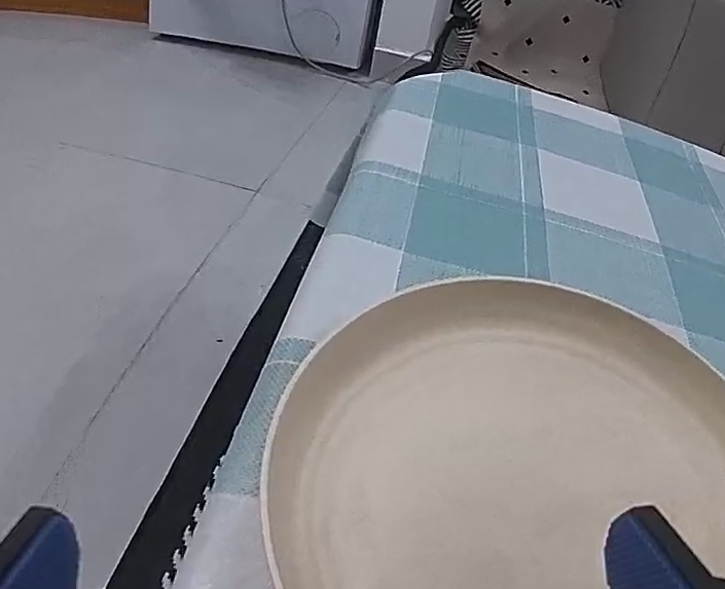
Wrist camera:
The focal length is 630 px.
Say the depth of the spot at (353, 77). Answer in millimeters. 1566 mm
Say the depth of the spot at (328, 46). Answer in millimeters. 1511 mm
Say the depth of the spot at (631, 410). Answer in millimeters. 234 mm
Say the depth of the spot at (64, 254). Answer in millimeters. 923 mm
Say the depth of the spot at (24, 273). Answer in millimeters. 874 mm
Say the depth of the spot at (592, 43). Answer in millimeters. 1843 mm
